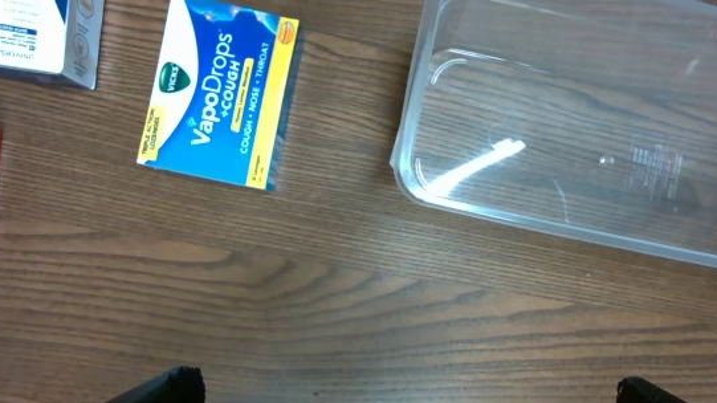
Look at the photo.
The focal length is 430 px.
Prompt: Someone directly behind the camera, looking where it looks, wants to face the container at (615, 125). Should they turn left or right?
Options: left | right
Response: right

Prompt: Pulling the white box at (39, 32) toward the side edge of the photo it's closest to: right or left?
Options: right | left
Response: left

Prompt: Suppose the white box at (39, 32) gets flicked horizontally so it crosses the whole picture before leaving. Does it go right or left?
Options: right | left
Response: right

